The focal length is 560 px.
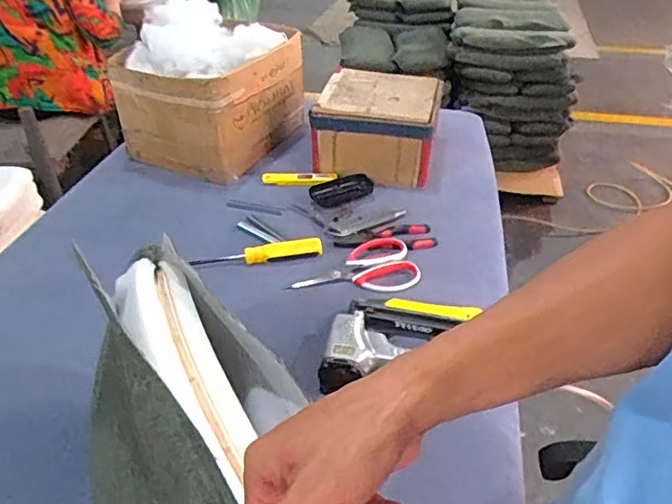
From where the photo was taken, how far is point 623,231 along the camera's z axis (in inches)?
13.99

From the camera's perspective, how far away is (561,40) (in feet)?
6.641

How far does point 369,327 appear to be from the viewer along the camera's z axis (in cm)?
71.3

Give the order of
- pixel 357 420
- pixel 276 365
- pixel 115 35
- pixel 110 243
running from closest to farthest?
pixel 357 420 → pixel 276 365 → pixel 110 243 → pixel 115 35

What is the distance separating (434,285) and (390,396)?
20.55 inches

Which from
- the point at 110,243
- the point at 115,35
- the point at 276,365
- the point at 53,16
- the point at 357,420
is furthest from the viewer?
the point at 115,35

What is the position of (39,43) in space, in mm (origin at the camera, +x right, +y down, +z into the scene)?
(-1072, -753, 2017)

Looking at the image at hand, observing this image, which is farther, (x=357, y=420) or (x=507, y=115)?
(x=507, y=115)

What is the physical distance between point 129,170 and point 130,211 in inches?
4.98

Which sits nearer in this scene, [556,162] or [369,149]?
[369,149]

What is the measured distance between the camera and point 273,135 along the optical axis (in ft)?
3.635

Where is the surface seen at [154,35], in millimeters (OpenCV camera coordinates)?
(-337, -401, 1035)

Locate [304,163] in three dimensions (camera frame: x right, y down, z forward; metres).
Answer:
(-0.065, -0.181, 1.150)

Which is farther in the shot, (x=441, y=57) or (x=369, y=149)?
(x=441, y=57)

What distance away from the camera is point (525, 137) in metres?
2.342

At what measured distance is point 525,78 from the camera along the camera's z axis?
2.125 meters

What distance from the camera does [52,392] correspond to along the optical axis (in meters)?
0.662

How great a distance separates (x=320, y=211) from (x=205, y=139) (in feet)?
0.776

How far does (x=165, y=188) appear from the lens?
3.421 feet

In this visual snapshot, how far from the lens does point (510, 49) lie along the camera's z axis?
6.550 ft

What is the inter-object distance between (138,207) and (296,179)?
289 millimetres

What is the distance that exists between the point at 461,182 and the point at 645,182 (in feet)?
6.274

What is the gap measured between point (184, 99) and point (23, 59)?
141.9 cm
